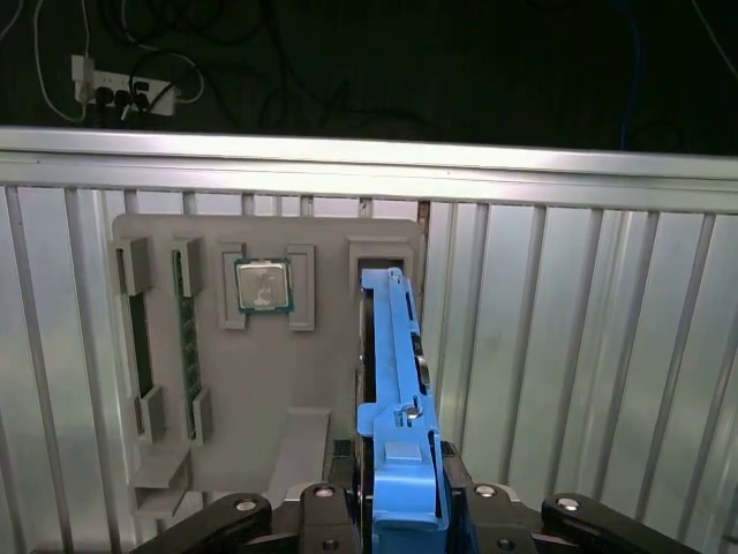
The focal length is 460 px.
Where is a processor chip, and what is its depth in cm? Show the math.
Location: (262, 279)
Opposite edges: (238, 286), (290, 285)
Size in the image = √((290 − 238)² + (286 − 285)²) = 52 px
Real size ≈ 3.5 cm
Depth = focal length × real size / size in the image = 460 × 3.5 / 52 = 31.0 cm
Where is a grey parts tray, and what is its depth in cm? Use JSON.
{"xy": [226, 380], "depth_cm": 33.4}
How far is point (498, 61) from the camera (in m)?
1.03
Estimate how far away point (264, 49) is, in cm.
102.2
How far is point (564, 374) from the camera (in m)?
0.35
